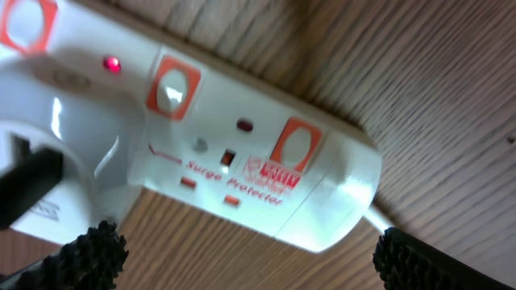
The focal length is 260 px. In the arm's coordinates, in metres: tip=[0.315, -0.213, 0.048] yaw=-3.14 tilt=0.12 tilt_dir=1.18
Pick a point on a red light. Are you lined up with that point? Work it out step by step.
Red light: at (111, 63)
Spot straight below the gripper: (258, 191)
Offset right in the picture ≈ -0.054 m
Offset up in the picture ≈ 0.055 m
Picture right, in the arm's axes = (cos(yaw), sin(yaw)) = (cos(-3.14), sin(-3.14)) = (-1.000, -0.002)
Picture up, in the arm's axes = (-sin(yaw), cos(yaw)) = (0.002, -1.000)
Move = offset right × picture right + offset up × picture up = -0.054 × (-1.000, -0.002) + 0.055 × (0.002, -1.000) = (0.054, -0.055) m
Goal = tip + move = (0.315, -0.213) + (0.054, -0.055) = (0.369, -0.268) m
Distance to move = √(0.054² + (-0.055)²) = 0.077 m
Lined up (within 0.02 m)? 0.077 ≥ 0.02, so no
